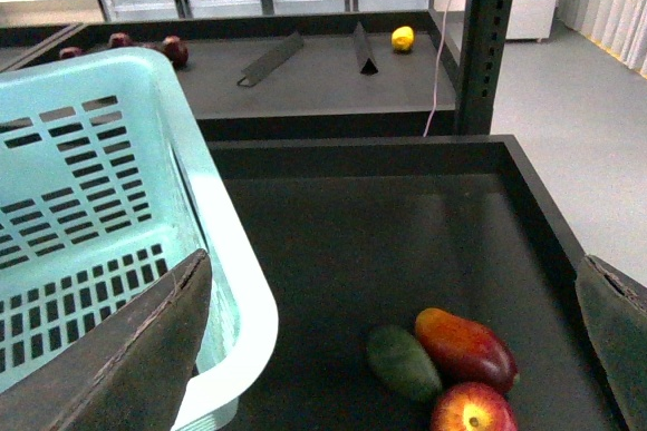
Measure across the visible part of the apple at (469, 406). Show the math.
Actual span ≈ 6.8 cm
Edge pixels: (435, 406), (509, 406)
Apparent span = 509 - 435 = 74 px
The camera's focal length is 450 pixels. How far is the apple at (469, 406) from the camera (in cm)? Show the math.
Depth = focal length * actual span / apparent span = 450 * 6.8 / 74 = 41.4 cm
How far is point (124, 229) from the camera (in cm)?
42.6
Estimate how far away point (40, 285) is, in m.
0.407
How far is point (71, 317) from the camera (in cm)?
39.1
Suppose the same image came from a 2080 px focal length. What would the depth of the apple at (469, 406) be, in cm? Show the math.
Depth = focal length * actual span / apparent span = 2080 * 6.8 / 74 = 191.1 cm
